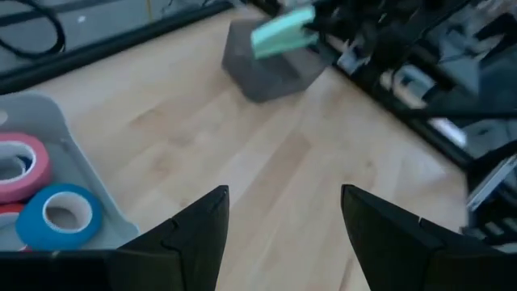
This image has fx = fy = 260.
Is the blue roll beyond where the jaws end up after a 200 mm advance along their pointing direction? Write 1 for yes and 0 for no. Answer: 0
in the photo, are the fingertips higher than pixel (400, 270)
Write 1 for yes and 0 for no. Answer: 1.
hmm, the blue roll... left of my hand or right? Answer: Left.
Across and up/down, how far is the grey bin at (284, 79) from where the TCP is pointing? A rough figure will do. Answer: Right 31 mm, then up 12 mm.
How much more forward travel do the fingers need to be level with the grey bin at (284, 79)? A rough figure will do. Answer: Around 374 mm.
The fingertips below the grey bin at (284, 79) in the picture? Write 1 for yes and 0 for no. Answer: 1.
